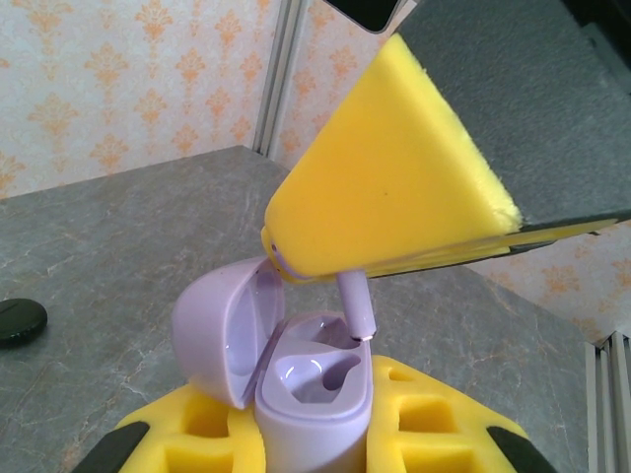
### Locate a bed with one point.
There isn't a bed in this view.

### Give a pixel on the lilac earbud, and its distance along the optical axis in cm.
(357, 312), 7.5 cm

